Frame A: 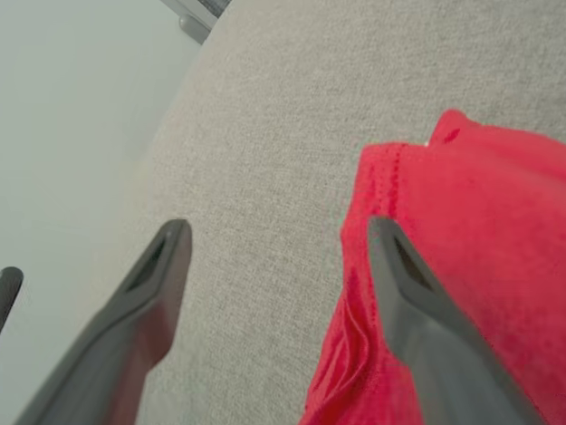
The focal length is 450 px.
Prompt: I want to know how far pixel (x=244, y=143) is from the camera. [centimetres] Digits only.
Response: 32.8

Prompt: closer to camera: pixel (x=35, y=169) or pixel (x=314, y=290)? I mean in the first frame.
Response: pixel (x=314, y=290)

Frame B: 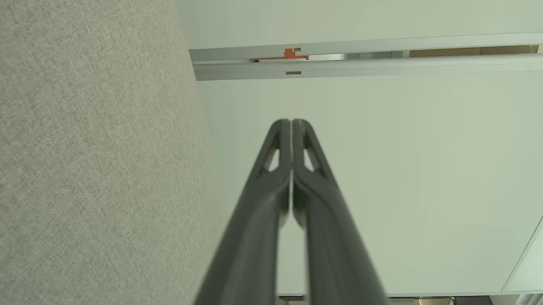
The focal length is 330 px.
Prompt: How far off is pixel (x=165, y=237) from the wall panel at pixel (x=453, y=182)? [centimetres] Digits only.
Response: 84.0

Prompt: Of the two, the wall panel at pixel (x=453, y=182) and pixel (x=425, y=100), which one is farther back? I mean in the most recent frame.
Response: wall panel at pixel (x=453, y=182)

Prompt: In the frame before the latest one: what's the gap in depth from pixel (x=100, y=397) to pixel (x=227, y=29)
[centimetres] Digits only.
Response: 41.2

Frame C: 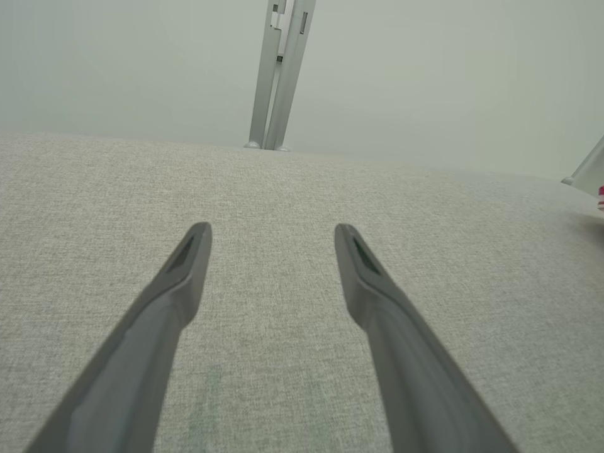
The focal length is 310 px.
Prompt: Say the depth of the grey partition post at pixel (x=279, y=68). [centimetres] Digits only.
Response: 58.8

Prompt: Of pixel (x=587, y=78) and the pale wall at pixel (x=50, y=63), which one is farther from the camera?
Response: pixel (x=587, y=78)

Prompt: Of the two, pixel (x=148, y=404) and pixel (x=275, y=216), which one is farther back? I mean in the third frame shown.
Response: pixel (x=275, y=216)

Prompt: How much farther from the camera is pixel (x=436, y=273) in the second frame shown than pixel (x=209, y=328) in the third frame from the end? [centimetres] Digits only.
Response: 89.4

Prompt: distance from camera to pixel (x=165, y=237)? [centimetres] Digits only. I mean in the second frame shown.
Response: 32.9

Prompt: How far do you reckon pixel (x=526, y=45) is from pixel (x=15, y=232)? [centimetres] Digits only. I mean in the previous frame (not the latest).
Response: 86.8

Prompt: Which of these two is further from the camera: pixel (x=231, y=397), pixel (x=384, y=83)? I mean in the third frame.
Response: pixel (x=384, y=83)

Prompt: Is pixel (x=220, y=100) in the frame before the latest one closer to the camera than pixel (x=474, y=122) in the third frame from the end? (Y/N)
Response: N

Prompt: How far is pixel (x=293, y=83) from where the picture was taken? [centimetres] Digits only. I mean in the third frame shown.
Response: 60.5

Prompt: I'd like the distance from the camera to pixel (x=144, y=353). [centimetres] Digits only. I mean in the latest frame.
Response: 5.9

